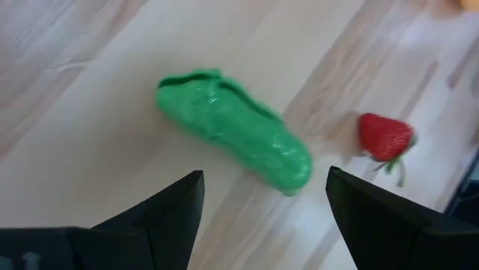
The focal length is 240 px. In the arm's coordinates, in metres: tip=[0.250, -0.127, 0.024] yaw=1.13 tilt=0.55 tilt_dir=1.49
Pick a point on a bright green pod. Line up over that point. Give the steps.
Bright green pod: pixel (233, 139)
Where the gripper would land: (233, 164)
Gap right in the picture ≈ -0.011 m
Gap up in the picture ≈ 0.018 m
Picture right, in the arm's axes = (cos(yaw), sin(yaw)) = (cos(1.13), sin(1.13)) = (0.427, 0.904)
Picture up, in the arm's axes = (-sin(yaw), cos(yaw)) = (-0.904, 0.427)
Move = gap right · picture right + gap up · picture up = -0.011 · (0.427, 0.904) + 0.018 · (-0.904, 0.427) = (-0.021, -0.002) m
Goal = tip + move = (0.250, -0.127) + (-0.021, -0.002) = (0.229, -0.129) m
Length of the move = √((-0.021)² + (-0.002)²) = 0.021 m
Lined up before moving (within 0.02 m)? 0.021 ≥ 0.02, so no
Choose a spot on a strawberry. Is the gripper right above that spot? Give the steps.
Strawberry: pixel (385, 138)
Where the gripper would land: (233, 164)
Gap right in the picture ≈ 0.097 m
Gap up in the picture ≈ 0.010 m
Picture right, in the arm's axes = (cos(yaw), sin(yaw)) = (cos(1.13), sin(1.13)) = (0.427, 0.904)
Picture up, in the arm's axes = (-sin(yaw), cos(yaw)) = (-0.904, 0.427)
Move = gap right · picture right + gap up · picture up = 0.097 · (0.427, 0.904) + 0.010 · (-0.904, 0.427) = (0.032, 0.092) m
Goal = tip + move = (0.250, -0.127) + (0.032, 0.092) = (0.282, -0.035) m
Length of the move = √(0.032² + 0.092²) = 0.097 m
Lined up (within 0.02 m)? 0.097 ≥ 0.02, so no
